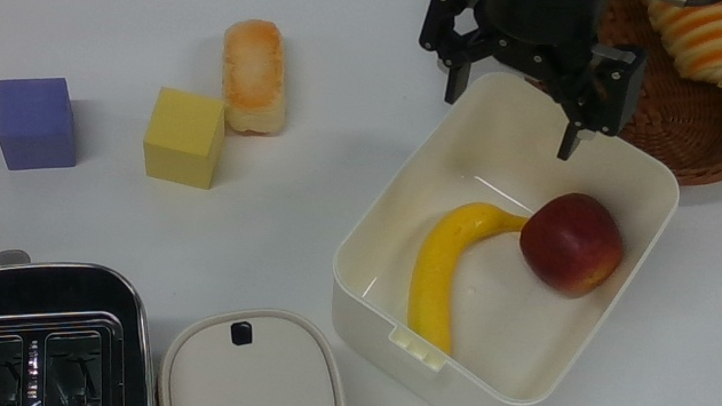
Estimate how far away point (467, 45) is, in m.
0.698
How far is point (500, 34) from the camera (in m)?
0.666
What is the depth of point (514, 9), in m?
0.618
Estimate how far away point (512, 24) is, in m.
0.627
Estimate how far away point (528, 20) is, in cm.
61.7
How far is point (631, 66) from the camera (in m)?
0.638
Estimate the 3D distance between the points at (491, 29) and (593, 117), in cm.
9.0
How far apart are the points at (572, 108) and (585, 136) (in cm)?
2.9
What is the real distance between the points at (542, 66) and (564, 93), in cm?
2.4
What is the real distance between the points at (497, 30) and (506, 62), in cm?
2.7
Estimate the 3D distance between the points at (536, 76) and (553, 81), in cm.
1.8
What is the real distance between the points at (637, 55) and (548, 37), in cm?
6.5
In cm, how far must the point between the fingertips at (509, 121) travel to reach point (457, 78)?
5.2
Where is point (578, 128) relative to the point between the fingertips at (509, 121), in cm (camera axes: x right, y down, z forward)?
3.5, 1.1, -4.7
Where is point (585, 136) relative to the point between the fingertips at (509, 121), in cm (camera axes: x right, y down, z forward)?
4.0, 1.6, -4.7
